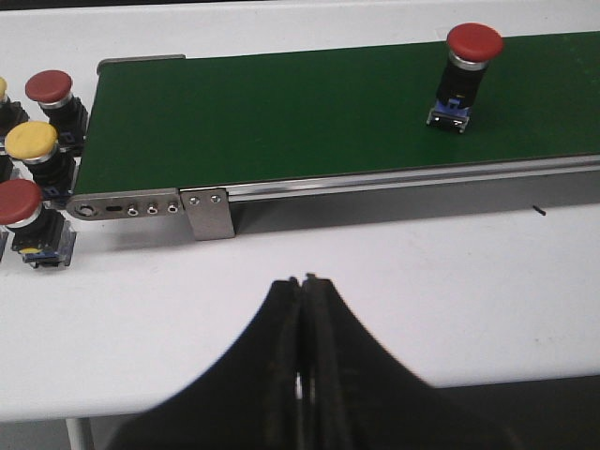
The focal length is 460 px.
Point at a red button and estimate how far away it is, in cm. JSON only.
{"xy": [475, 42], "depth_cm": 32.1}
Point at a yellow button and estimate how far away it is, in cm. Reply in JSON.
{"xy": [32, 140], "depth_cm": 36.2}
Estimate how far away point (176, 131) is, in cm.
37.3
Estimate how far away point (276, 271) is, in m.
0.379
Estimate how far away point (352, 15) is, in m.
0.592
